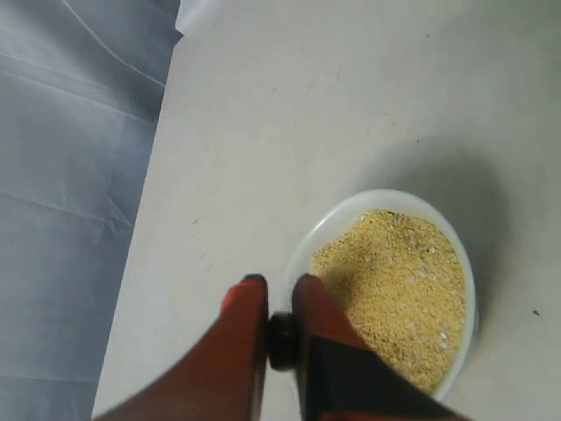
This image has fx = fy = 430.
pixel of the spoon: not found
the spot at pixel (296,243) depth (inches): 14.4
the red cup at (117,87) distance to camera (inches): can't see any red cup
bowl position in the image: (302,250)
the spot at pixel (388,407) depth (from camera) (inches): 2.5
